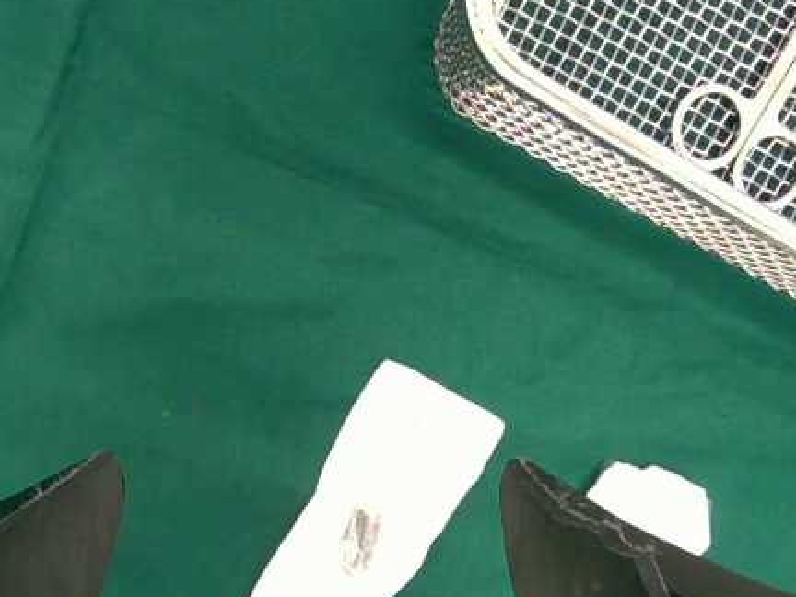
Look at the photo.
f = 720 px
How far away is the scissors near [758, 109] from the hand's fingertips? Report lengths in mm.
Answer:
210 mm, roughly.
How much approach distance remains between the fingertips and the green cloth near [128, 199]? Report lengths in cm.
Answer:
12.2 cm from the fingertips.
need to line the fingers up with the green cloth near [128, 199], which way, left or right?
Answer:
Left.
